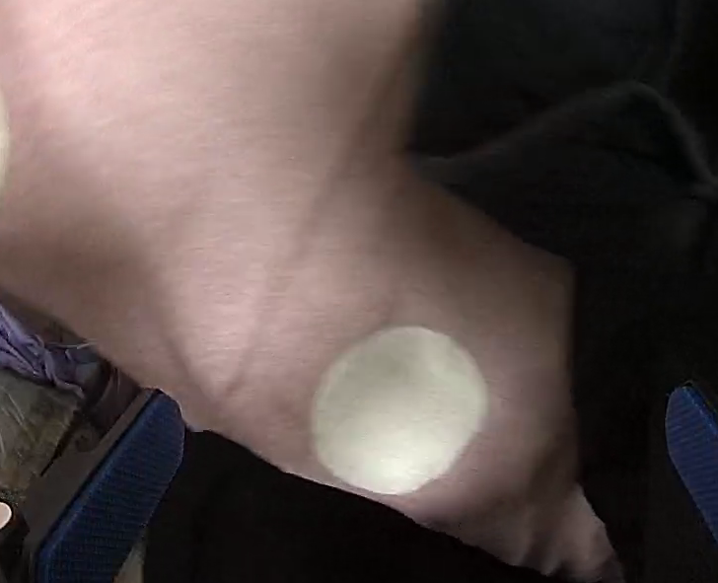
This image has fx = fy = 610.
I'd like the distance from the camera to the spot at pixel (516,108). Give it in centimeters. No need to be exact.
About 18cm
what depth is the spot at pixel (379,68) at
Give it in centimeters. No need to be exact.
About 19cm
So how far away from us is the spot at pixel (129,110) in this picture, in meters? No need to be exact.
About 0.17m
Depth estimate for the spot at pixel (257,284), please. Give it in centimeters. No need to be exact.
About 20cm
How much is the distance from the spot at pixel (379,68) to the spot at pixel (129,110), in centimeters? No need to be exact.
About 8cm
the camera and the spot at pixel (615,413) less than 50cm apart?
Yes
